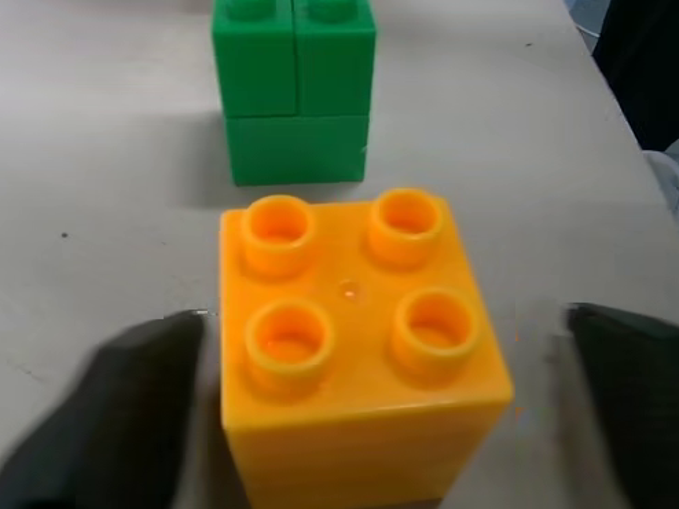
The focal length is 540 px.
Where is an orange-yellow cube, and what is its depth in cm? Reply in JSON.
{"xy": [353, 345], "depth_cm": 6.7}
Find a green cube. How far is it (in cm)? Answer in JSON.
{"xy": [289, 72], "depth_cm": 10.4}
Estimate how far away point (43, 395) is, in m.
0.091
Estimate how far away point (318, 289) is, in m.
0.072
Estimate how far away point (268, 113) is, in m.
0.110
